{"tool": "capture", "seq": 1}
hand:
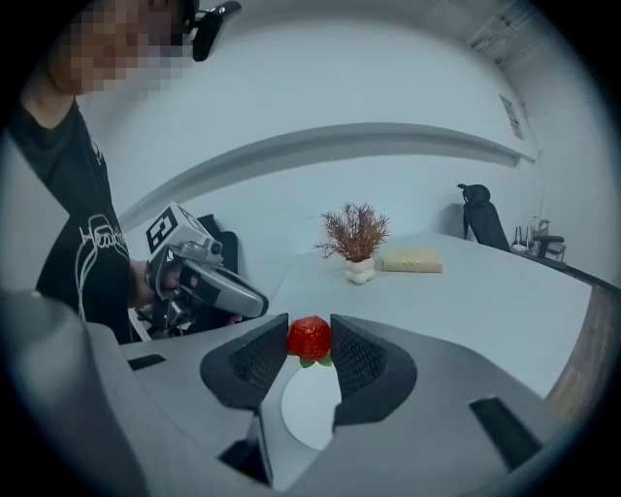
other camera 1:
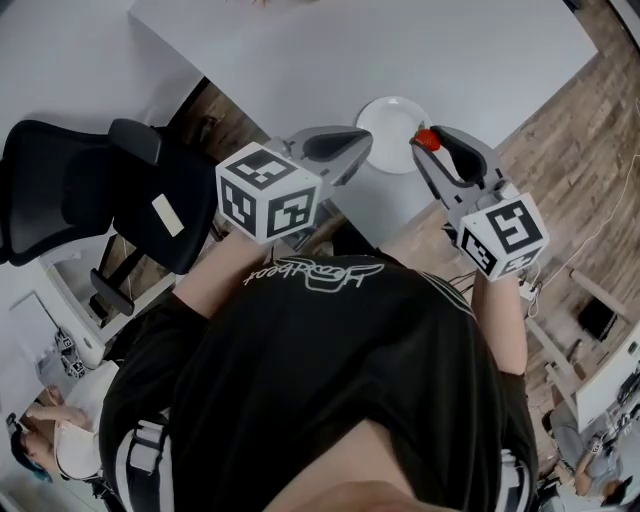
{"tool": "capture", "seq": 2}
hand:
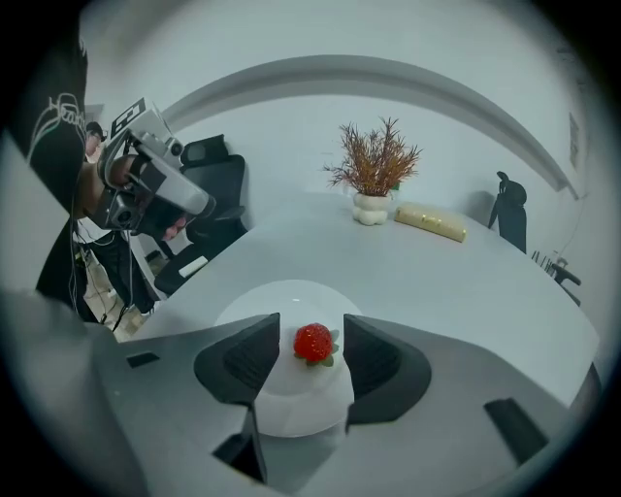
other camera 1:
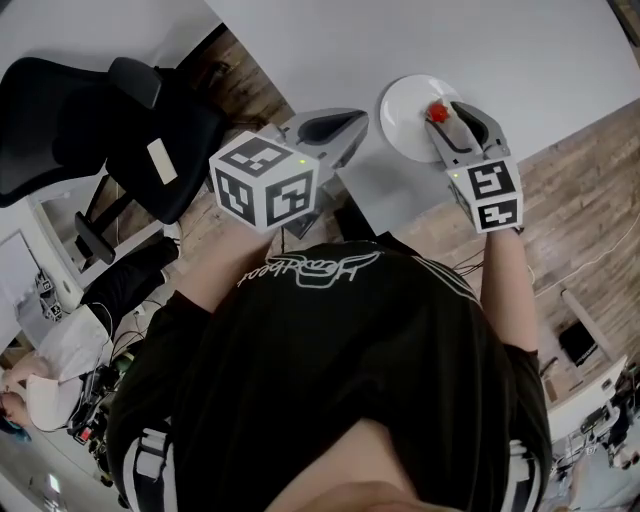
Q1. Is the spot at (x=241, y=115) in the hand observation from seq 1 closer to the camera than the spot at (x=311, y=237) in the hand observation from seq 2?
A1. nope

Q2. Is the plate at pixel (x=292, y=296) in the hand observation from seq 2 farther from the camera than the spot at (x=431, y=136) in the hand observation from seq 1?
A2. nope

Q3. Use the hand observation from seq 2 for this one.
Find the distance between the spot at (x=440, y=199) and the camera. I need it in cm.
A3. 72.5 cm

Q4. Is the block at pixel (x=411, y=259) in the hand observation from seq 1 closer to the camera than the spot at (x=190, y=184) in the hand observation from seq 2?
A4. nope

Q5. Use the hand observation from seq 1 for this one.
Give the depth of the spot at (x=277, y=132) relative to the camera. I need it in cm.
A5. 67.1 cm

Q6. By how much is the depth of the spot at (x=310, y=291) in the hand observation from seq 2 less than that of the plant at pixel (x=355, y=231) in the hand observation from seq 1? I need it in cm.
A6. 24.4 cm

